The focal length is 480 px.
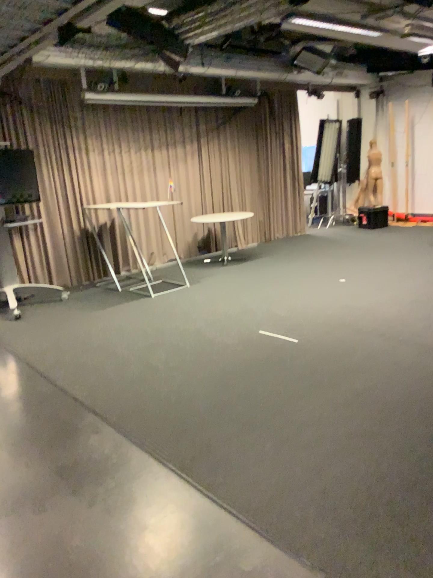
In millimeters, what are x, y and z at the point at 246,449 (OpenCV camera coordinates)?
(163, 894, 2559)

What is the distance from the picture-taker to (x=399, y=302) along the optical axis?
15.4 feet

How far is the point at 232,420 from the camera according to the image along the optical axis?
113 inches

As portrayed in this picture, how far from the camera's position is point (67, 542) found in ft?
6.58

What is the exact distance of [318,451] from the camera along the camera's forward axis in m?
2.50

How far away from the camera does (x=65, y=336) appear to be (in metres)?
4.53

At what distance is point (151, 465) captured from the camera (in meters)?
2.50

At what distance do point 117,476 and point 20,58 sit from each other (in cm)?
224

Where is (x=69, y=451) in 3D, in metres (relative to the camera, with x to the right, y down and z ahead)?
(-0.82, 0.95, 2.68)

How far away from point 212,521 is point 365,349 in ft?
6.97

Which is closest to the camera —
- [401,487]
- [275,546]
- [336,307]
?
[275,546]

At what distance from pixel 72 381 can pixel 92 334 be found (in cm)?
103

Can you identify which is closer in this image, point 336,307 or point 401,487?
point 401,487

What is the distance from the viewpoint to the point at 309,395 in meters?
3.10

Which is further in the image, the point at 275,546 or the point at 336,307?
the point at 336,307

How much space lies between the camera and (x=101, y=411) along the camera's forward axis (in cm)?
310

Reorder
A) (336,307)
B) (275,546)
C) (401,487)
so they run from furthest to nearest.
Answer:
(336,307)
(401,487)
(275,546)

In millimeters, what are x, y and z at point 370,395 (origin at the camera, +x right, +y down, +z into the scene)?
(982, 715, 3031)

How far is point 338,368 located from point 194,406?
3.69 feet

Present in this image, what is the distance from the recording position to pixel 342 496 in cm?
215

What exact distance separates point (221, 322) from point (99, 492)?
8.35ft

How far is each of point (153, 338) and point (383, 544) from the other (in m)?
2.84

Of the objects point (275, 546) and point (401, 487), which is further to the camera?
point (401, 487)
